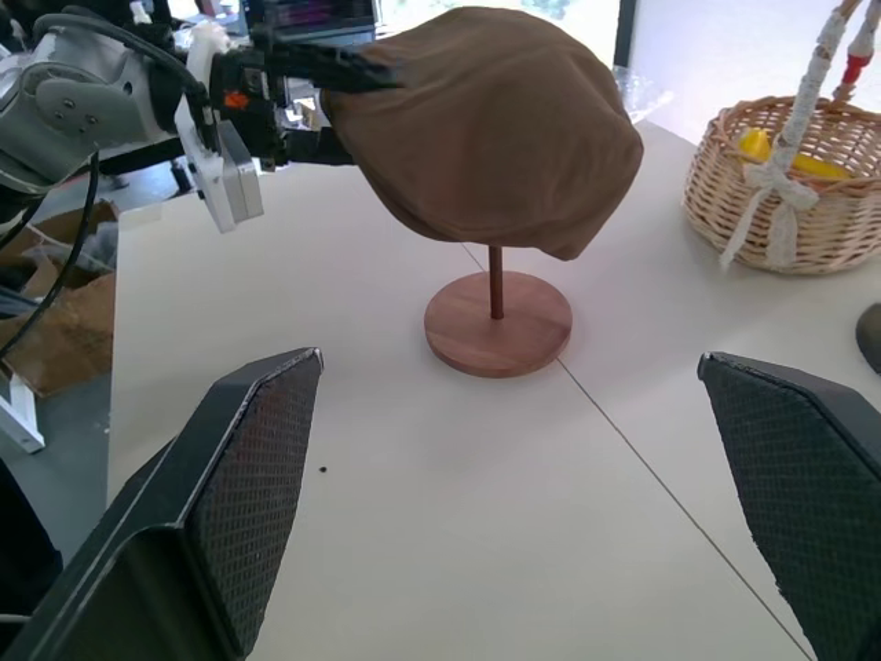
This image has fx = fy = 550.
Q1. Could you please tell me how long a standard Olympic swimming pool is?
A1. A standard Olympic swimming pool is 50 metres long.

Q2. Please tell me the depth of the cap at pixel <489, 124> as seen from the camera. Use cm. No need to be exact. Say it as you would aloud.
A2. thirty-three centimetres

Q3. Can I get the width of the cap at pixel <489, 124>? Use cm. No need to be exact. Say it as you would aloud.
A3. nineteen centimetres

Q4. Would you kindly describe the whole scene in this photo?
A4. A brown fabric hat rests on a wooden stand with a round base, on a white table. A robot arm reaches in from the left with its gripper at the hat, and two dark gripper fingers frame the view in the foreground. A woven basket with yellow items inside sits at the upper right, and there is a cardboard box on the floor to the left.

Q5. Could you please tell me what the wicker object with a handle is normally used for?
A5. Carrying or storing things.

